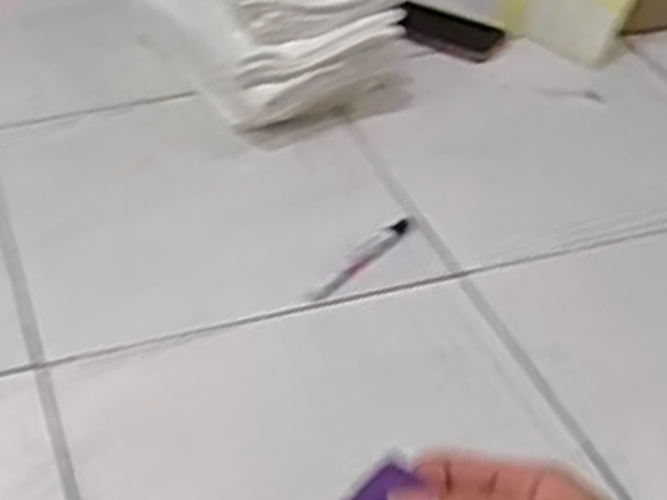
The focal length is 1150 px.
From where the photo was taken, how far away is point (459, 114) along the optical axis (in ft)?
4.44

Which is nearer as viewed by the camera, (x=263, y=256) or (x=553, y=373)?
(x=553, y=373)

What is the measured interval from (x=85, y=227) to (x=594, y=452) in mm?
539

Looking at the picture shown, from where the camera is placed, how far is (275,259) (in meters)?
1.13

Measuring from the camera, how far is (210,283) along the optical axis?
43.48 inches

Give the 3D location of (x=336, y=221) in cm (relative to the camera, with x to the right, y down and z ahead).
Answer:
(0.2, -2.9, 116.4)

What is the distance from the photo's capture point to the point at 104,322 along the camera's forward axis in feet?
3.43

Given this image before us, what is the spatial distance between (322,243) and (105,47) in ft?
1.56

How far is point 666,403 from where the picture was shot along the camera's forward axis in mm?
971

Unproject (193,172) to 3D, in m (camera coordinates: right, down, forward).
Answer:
(-0.152, -0.084, 1.238)

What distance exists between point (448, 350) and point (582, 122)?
0.47 meters

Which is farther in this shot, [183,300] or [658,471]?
[183,300]

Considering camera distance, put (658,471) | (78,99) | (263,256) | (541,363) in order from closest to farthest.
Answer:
(658,471), (541,363), (263,256), (78,99)

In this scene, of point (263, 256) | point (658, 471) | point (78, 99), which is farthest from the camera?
point (78, 99)

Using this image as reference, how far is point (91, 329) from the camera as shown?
3.405 ft

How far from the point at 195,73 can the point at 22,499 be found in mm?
645

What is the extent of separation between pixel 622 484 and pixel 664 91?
0.65 metres

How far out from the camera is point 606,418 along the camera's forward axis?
3.158ft

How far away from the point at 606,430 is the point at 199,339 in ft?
1.18

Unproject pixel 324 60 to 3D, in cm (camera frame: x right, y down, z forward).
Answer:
(-1.0, -20.6, 124.9)

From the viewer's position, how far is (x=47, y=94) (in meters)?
1.34

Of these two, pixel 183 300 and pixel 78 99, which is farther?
pixel 78 99

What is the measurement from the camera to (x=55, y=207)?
118.4 centimetres
